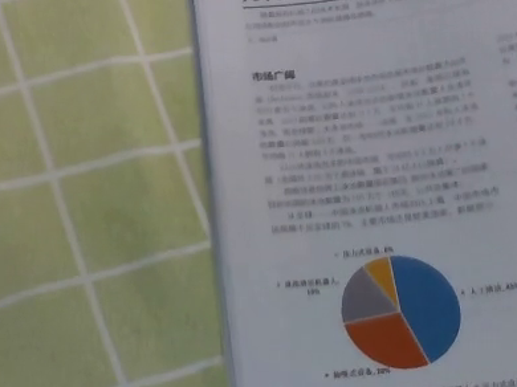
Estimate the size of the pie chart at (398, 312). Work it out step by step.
True size ≈ 4.6 cm
Edges: (342, 312), (460, 312)
Size in the image = 460 - 342 = 118 px
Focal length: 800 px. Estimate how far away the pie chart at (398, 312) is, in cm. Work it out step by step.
Depth = focal length · true size / size in the image = 800 · 4.6 / 118 = 31.2 cm
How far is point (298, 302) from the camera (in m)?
0.301
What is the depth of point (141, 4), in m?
0.360
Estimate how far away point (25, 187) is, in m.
0.311
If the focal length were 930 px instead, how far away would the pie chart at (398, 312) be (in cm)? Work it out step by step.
Depth = focal length · true size / size in the image = 930 · 4.6 / 118 = 36.3 cm
